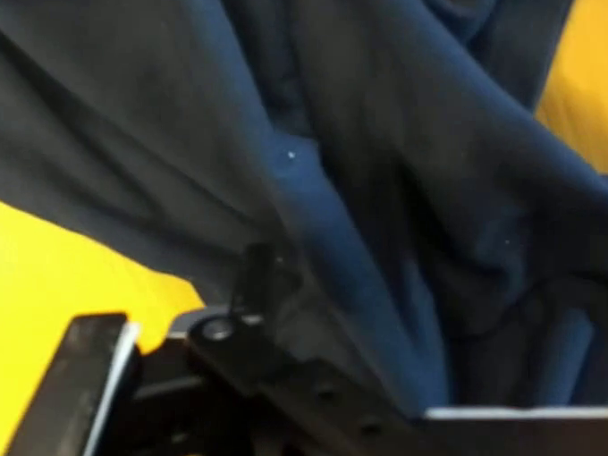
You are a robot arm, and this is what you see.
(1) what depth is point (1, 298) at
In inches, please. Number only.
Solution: 9
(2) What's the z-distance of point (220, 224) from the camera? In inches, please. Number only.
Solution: 8
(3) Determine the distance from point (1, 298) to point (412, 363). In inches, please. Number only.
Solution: 6
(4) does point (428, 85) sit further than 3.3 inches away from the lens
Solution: Yes.
